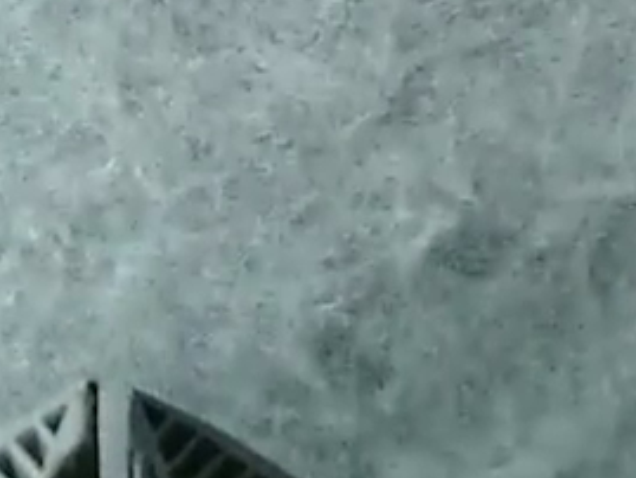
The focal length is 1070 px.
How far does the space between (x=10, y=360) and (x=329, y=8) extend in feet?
0.26

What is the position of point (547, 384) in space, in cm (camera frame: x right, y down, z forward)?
(3.4, 2.2, 16.2)

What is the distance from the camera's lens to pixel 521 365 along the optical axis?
16.3 centimetres

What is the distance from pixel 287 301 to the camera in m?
0.16

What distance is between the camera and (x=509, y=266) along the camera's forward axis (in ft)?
0.55

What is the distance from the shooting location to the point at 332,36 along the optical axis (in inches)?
7.11

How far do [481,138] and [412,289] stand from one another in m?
0.03

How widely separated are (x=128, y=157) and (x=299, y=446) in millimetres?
54

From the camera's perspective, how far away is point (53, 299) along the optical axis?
161mm

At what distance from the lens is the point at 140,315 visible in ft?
0.53

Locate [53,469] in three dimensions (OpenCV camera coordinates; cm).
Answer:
(-2.8, 2.5, 11.1)

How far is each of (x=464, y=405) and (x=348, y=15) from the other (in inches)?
2.69

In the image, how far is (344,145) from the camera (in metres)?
0.17

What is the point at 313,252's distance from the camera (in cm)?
16.6

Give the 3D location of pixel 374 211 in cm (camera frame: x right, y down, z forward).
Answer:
(0.9, -0.4, 16.9)

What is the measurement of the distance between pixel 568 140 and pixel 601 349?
35 mm

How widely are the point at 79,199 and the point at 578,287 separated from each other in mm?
79

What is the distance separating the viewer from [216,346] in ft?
0.53
